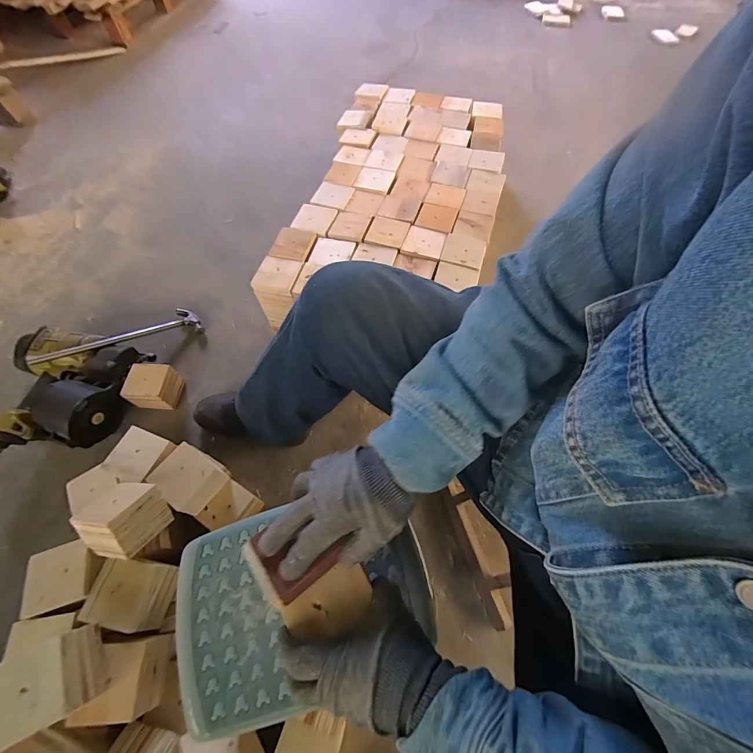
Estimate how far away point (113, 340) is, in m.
0.907
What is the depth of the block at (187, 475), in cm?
69.4
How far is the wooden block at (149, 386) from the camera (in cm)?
87.2
